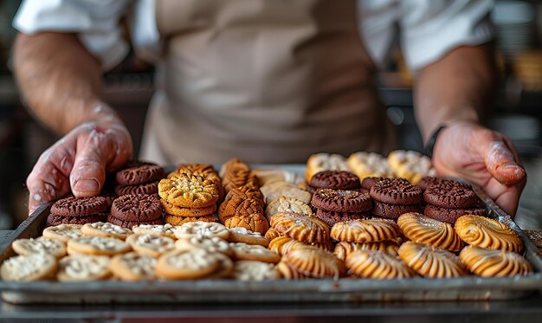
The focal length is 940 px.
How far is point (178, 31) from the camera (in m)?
1.248
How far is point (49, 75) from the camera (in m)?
1.216
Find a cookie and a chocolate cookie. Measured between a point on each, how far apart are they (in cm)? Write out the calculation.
Cookie: pixel (494, 262), depth: about 78.7 cm
Chocolate cookie: pixel (341, 200), depth: about 89.5 cm
Offset across the image: about 13.0 cm
Depth offset = 89.5 - 78.7 = 10.8 cm
Distance = sqrt(offset across the image^2 + depth offset^2) = sqrt(13.0^2 + 10.8^2) = 16.9 cm
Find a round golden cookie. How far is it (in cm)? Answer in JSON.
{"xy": [431, 261], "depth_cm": 79.4}
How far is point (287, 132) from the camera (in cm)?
125.8
